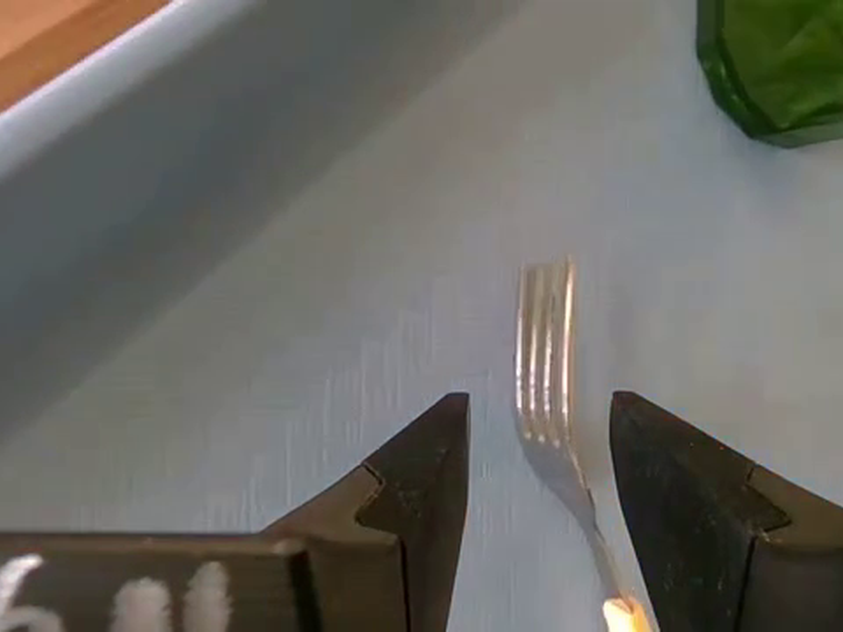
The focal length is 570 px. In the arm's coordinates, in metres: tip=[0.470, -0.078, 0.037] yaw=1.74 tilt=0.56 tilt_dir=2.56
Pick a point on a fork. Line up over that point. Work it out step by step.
Fork: at (545, 323)
Going straight down, the gripper lands at: (471, 401)
Error right in the image: about 0.021 m
Error up in the image: about 0.021 m
Image right, in the arm's axes = (cos(yaw), sin(yaw)) = (cos(1.74), sin(1.74)) = (-0.168, 0.986)
Image up, in the arm's axes = (-sin(yaw), cos(yaw)) = (-0.986, -0.168)
Move = error right * image right + error up * image up = 0.021 * (-0.168, 0.986) + 0.021 * (-0.986, -0.168) = (-0.024, 0.017) m
Goal = tip + move = (0.470, -0.078) + (-0.024, 0.017) = (0.446, -0.061) m
Length of the move = sqrt((-0.024)^2 + 0.017^2) = 0.029 m
Lined up to begin with (within 0.02 m)? 0.029 >= 0.02, so no
